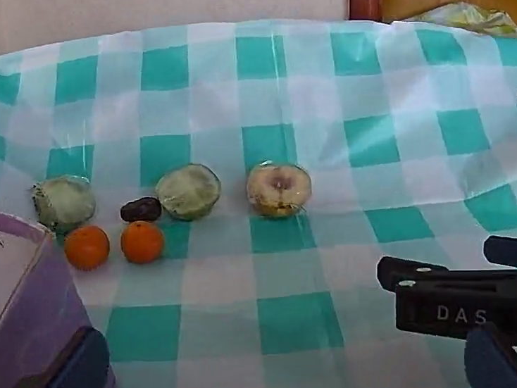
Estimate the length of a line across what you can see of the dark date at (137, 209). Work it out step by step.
Actual size ~ 4.1 cm
Edge pixels: (119, 210), (162, 209)
Apparent size = sqrt((162 - 119)**2 + (210 - 209)**2) = 43 px
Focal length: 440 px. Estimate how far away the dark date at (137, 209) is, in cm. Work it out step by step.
Depth = focal length * actual size / apparent size = 440 * 4.1 / 43 = 42.0 cm
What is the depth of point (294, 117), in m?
0.47
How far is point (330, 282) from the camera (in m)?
0.34
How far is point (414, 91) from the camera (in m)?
0.48
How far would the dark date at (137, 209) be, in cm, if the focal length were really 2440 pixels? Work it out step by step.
Depth = focal length * actual size / apparent size = 2440 * 4.1 / 43 = 232.7 cm
